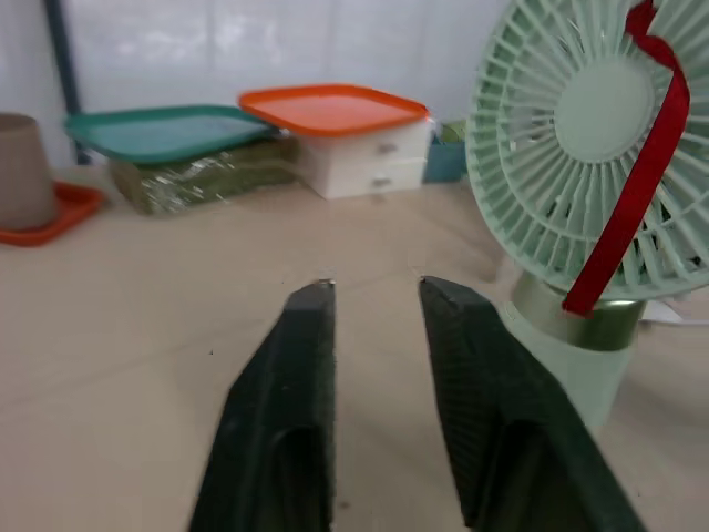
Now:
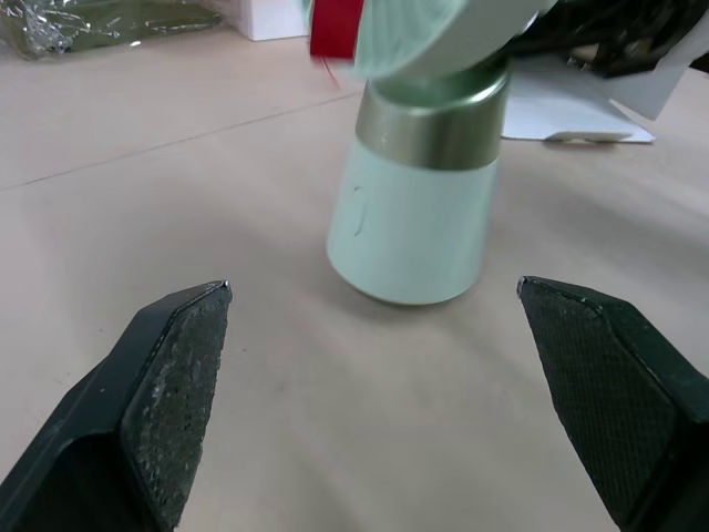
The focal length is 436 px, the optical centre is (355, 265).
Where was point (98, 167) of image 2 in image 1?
[224, 336]
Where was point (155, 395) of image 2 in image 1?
on the gripper
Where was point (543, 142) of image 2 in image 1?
hidden
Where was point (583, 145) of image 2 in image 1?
hidden
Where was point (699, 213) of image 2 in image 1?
out of view
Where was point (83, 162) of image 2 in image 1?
[211, 329]
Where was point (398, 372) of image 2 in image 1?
out of view
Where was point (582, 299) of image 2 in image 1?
on the gripper
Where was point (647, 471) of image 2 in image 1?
on the gripper
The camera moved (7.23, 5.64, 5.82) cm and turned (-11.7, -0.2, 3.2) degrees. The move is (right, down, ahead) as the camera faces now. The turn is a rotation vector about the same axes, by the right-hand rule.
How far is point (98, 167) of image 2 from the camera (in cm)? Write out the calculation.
In image 1: (224, 336)
Lens distortion: small
Without the rotation = (224, 336) rotated by (11.7, 0.2, -3.2) degrees = (229, 253)
Disparity in x = 229 − 98 = 131 px
Pixels from centre = 229 − 355 = -126 px
Depth = (focal length × move right − pixels from centre × move ahead) / disparity = (436 × 7.23 − (-126) × 5.82) / 131 = (3152.28 − (-733.32)) / 131 = 3885.6 / 131 = 29.7 cm
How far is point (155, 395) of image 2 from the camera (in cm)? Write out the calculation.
In image 1: it moves with the camera, so can't triangulate
Depth by eye ≈ 6.3 cm
